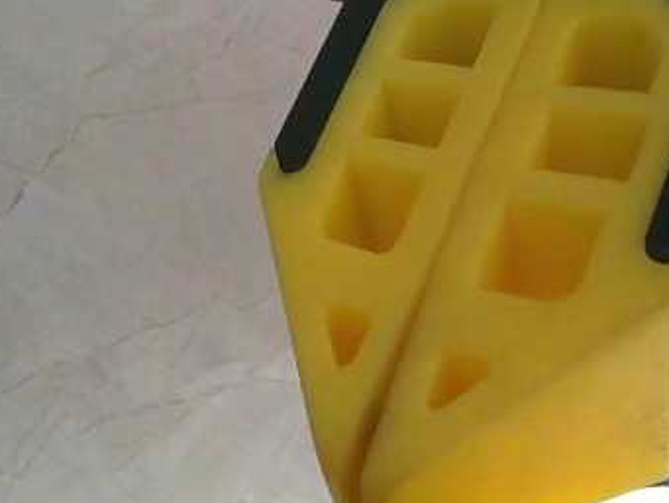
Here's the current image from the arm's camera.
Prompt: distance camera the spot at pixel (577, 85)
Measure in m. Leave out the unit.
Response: 0.084

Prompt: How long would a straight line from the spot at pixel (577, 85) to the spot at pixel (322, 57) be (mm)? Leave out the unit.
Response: 30

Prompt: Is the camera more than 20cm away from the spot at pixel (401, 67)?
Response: No

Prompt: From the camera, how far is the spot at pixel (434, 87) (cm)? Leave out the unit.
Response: 8.5

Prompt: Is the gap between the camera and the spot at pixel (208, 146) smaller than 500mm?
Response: Yes

